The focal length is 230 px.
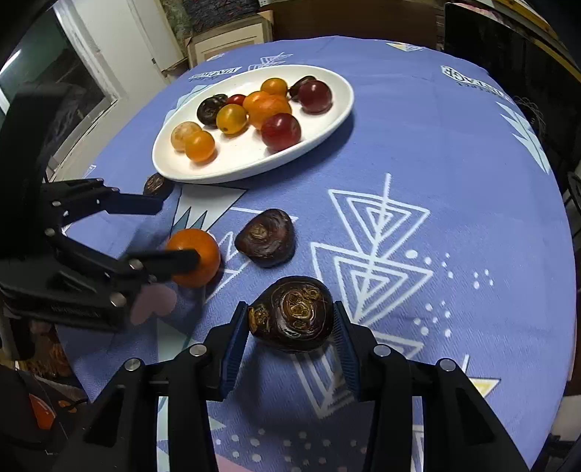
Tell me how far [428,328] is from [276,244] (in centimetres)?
11.8

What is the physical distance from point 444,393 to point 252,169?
0.611ft

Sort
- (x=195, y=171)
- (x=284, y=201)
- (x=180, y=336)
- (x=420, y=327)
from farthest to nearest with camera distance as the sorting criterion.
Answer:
1. (x=195, y=171)
2. (x=284, y=201)
3. (x=180, y=336)
4. (x=420, y=327)

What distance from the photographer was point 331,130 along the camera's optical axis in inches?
7.23

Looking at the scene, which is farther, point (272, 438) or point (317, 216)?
point (317, 216)

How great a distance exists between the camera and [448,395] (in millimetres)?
44

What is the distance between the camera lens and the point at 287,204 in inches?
7.61

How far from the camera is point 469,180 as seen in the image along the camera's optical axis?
0.16 meters

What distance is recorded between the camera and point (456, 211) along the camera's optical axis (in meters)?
0.15

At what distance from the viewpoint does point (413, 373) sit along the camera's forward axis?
0.202ft

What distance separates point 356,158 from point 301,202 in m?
0.07

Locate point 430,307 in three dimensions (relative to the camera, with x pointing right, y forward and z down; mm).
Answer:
(94, 127, 47)

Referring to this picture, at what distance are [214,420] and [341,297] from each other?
0.418 feet

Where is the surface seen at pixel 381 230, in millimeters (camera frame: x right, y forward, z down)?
(68, 163, -4)

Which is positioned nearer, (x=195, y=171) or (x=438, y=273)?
(x=438, y=273)

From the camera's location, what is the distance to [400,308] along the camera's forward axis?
0.435 feet

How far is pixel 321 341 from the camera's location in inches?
4.06
